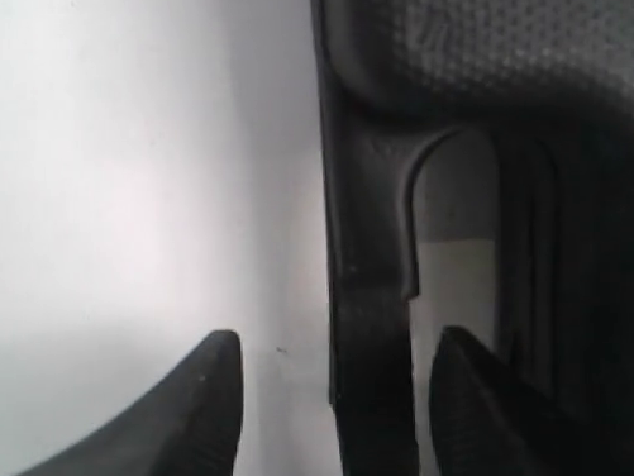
nearer item, the surface at (x=373, y=286) vs the surface at (x=256, y=123): the surface at (x=373, y=286)
farther item, the surface at (x=313, y=96) vs the surface at (x=404, y=167): the surface at (x=313, y=96)
extra depth of the surface at (x=28, y=162) over the surface at (x=490, y=460): 5.0cm
range to the surface at (x=87, y=42): 13.3cm
spatial distance the surface at (x=373, y=286) to the surface at (x=28, y=162): 8.1cm
